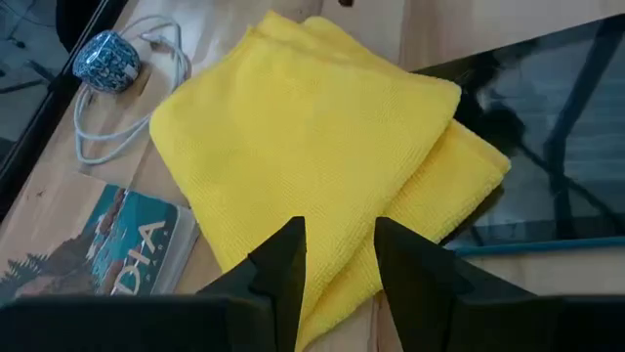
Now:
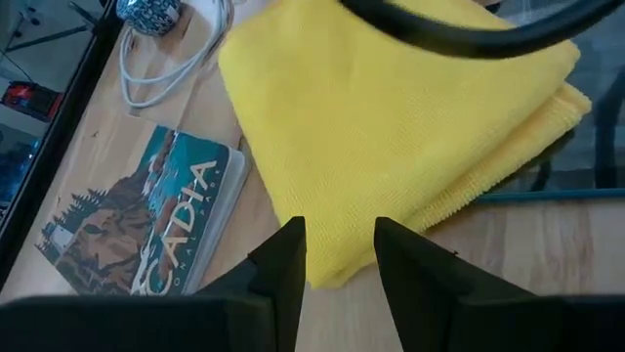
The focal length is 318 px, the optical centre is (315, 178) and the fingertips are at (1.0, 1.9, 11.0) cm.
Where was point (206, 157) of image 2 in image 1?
[155, 218]
